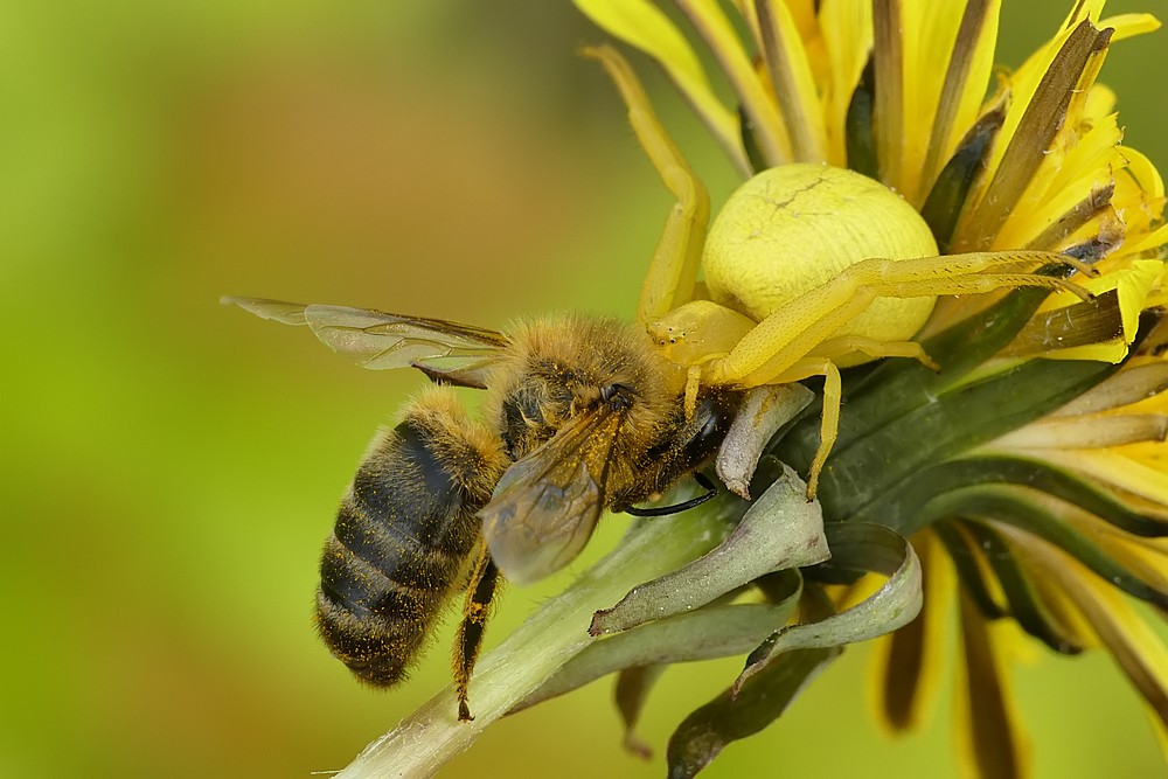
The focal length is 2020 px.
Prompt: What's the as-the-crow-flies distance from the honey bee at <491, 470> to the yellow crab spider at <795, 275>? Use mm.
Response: 9 mm.

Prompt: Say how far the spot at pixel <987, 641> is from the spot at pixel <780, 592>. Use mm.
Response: 11 mm.

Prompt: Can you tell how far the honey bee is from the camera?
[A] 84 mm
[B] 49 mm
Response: [B]

